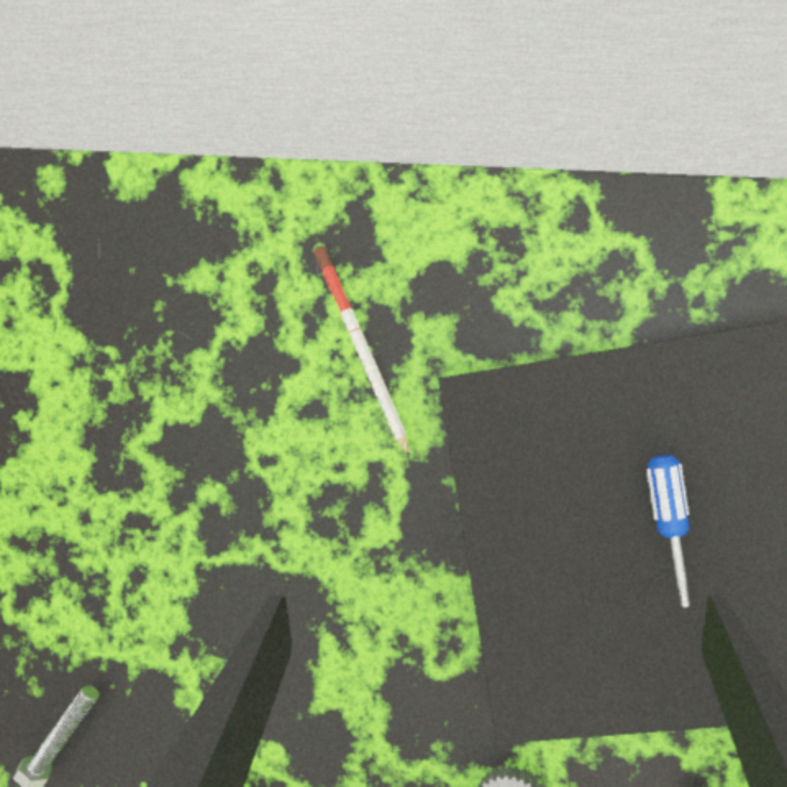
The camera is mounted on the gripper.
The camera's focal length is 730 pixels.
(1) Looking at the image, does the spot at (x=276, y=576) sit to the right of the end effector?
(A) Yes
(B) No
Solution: (B) No
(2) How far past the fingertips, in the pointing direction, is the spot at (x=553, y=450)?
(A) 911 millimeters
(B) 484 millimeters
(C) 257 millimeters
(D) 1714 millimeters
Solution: (C) 257 millimeters
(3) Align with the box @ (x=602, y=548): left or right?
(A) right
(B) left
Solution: (A) right
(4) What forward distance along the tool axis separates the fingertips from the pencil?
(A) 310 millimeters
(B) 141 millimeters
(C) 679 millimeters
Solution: (A) 310 millimeters
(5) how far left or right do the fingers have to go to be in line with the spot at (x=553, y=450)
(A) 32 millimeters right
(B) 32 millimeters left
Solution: (A) 32 millimeters right
